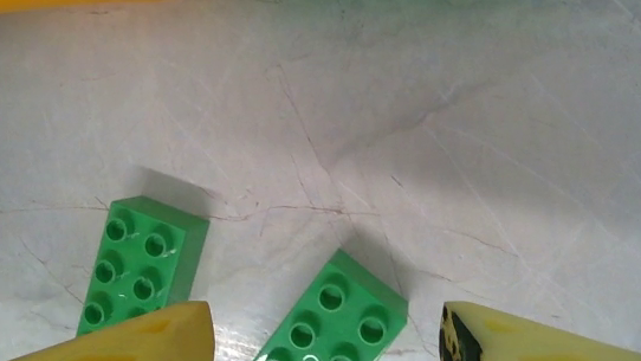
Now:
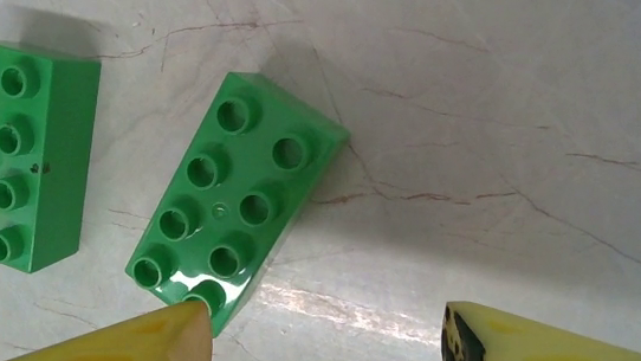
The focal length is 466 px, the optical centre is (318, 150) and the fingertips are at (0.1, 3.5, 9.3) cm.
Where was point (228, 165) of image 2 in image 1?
[321, 330]
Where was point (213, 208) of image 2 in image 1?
[305, 360]
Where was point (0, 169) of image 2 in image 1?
[127, 307]
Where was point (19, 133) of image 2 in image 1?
[153, 284]
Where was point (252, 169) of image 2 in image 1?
[339, 336]
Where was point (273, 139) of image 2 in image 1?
[357, 314]
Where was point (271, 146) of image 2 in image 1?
[355, 319]
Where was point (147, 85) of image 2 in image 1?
[246, 244]
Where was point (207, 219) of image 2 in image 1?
out of view
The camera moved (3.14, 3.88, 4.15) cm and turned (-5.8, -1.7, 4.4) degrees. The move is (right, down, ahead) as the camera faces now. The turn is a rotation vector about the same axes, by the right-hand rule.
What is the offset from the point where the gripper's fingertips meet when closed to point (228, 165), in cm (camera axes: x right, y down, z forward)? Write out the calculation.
Same point in image 1: (321, 330)
Lens distortion: small
Without the rotation = (321, 330) rotated by (5.8, 1.7, -4.4) degrees = (346, 277)
Shift in x = 346 - 228 = 118 px
Pixels from centre = 346 - 318 = 28 px
Depth = (focal length * move right - pixels from centre * move ahead) / shift = (466 * 3.14 - 28 * 4.15) / 118 = (1463.24 - 116.2) / 118 = 1347.04 / 118 = 11.4 cm
Right of the camera = (x - centre x) * depth / focal length = (228 - 318) * 11.4 / 466 = -2.2 cm
Down from the camera = (y - centre y) * depth / focal length = (165 - 150) * 11.4 / 466 = 0.4 cm
From the fingertips = (right, down, depth) - fingertips = (-2.2, 0.4, 11.4) - (0.1, 3.5, 9.3) = (-2.3, -3.1, 2.1) cm
Between the fingers? no
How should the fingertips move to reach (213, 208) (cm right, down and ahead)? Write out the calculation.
Same point in image 1: (305, 360)
Lens distortion: small
Without the rotation = (305, 360) rotated by (5.8, 1.7, -4.4) degrees = (333, 305)
Shift in x = 333 - 213 = 120 px
Pixels from centre = 333 - 318 = 15 px
Depth = (focal length * move right - pixels from centre * move ahead) / shift = (466 * 3.14 - 15 * 4.15) / 120 = (1463.24 - 62.25) / 120 = 1400.99 / 120 = 11.7 cm
Right of the camera = (x - centre x) * depth / focal length = (213 - 318) * 11.7 / 466 = -2.6 cm
Down from the camera = (y - centre y) * depth / focal length = (208 - 150) * 11.7 / 466 = 1.5 cm
From the fingertips = (right, down, depth) - fingertips = (-2.6, 1.5, 11.7) - (0.1, 3.5, 9.3) = (-2.7, -2.0, 2.4) cm
Between the fingers? no
